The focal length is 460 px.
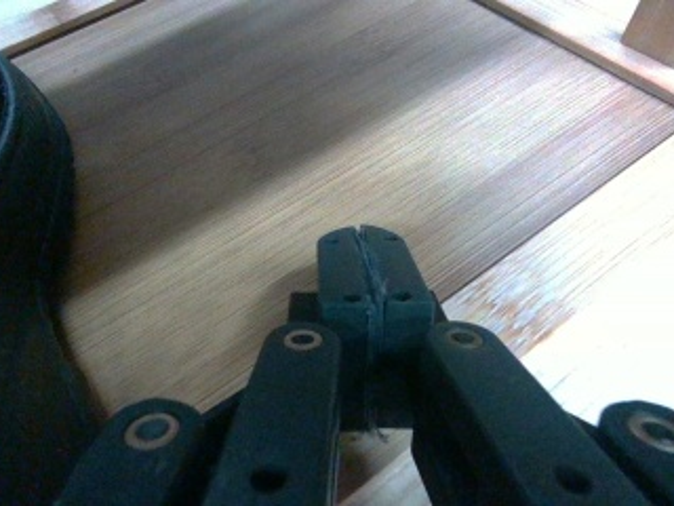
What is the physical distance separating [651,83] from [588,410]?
10.3 cm

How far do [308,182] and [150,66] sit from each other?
0.292 feet

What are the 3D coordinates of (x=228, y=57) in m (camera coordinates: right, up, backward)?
(-0.041, 0.074, -0.171)

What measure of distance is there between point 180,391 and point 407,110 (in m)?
0.107

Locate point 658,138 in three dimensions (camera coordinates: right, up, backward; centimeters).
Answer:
(9.1, 3.2, -13.3)

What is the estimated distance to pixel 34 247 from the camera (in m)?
0.115

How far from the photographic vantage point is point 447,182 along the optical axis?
0.131 m

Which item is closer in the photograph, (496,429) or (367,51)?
(496,429)

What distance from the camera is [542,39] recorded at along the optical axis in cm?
16.0

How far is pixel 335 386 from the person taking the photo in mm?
61

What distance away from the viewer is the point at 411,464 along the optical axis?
8.3cm

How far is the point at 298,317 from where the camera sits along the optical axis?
8.4 centimetres

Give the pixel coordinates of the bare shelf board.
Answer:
(310, 127)

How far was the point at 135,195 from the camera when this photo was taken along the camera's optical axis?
138 mm

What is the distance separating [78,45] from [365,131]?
0.130 meters

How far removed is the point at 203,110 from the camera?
15.6cm

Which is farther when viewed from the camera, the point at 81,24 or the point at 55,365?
the point at 81,24
